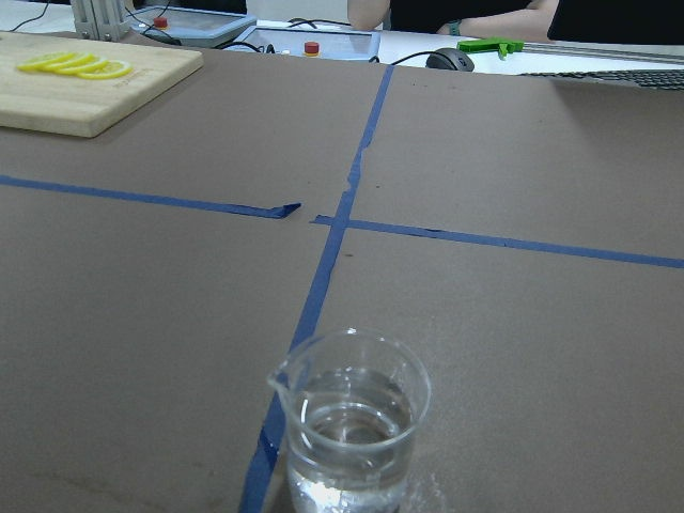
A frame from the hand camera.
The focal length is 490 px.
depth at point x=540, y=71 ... 40.4 in
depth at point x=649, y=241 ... 13.7 in
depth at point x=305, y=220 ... 13.7 in
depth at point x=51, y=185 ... 14.6 in
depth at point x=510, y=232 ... 13.7 in
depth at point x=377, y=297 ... 11.3 in
